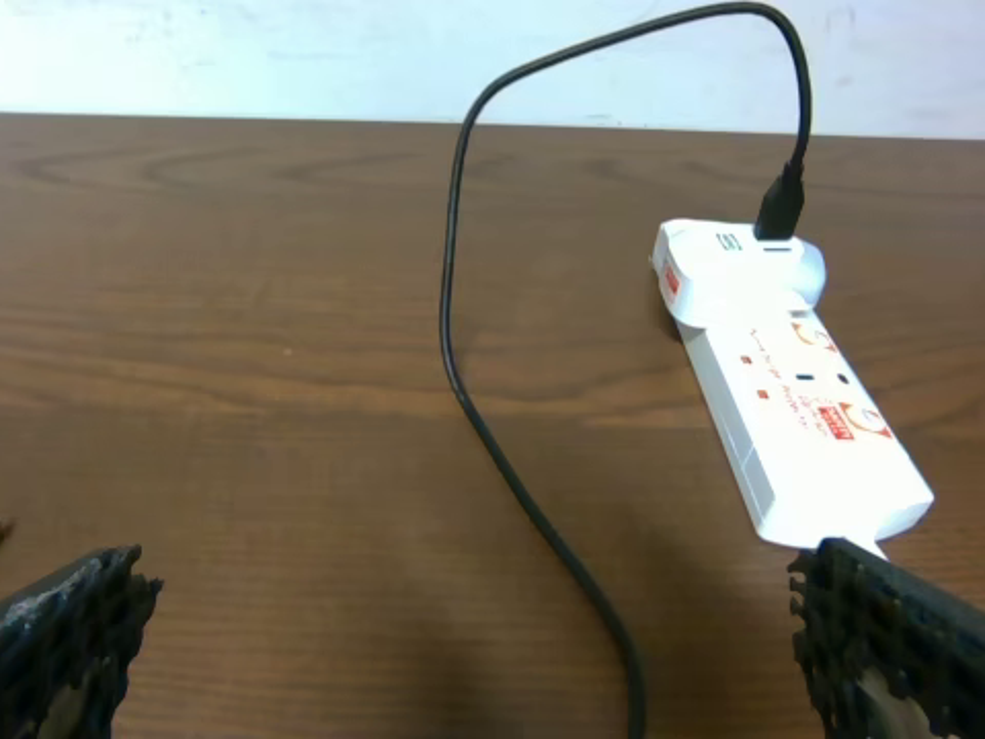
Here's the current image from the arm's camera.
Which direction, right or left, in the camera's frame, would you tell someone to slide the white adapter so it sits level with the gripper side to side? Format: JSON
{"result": "left"}
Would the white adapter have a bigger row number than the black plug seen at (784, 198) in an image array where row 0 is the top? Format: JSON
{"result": "yes"}
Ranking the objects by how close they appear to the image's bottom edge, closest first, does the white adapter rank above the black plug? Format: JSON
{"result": "yes"}
